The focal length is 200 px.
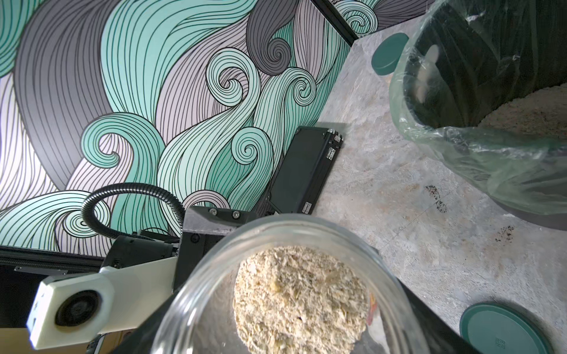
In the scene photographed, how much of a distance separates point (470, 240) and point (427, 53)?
10.87 inches

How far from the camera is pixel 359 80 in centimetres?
65.2

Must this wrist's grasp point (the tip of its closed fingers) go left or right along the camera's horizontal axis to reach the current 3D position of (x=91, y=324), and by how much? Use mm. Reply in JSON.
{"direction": "left", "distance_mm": 128}

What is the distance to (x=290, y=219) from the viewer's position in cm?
8.2

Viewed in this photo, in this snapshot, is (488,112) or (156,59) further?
(156,59)

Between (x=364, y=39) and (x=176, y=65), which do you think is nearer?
(x=176, y=65)

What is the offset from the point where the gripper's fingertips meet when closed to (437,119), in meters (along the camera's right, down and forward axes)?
(0.173, -0.111, 0.137)

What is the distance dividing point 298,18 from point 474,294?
789mm

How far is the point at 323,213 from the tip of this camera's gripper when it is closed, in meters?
0.495

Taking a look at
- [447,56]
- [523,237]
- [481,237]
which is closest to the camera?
[447,56]

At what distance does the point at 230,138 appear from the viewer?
2.220 ft

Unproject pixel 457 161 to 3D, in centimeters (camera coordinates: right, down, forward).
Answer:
(14.0, -1.0, 16.5)

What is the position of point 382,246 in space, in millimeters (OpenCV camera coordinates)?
(197, 139, 416)

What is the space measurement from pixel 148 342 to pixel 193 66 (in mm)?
659

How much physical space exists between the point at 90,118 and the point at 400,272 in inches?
31.23

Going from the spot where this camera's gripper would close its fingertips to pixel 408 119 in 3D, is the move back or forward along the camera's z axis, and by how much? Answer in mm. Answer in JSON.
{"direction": "forward", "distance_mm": 99}

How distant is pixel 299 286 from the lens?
7.7 cm

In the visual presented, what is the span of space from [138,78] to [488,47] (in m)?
0.708

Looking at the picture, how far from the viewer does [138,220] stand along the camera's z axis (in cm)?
62.1

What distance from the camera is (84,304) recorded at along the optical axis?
0.128 metres

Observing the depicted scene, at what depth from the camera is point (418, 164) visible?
1.367ft

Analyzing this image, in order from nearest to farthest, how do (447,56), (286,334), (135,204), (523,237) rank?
1. (286,334)
2. (447,56)
3. (523,237)
4. (135,204)

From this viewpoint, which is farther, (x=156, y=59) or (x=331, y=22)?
(x=331, y=22)

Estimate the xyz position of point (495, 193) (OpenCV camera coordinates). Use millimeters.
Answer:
(181, 16, 173)

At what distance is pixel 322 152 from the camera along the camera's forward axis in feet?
1.937

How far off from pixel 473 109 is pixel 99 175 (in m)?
0.839

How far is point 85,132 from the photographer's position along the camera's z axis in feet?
1.678
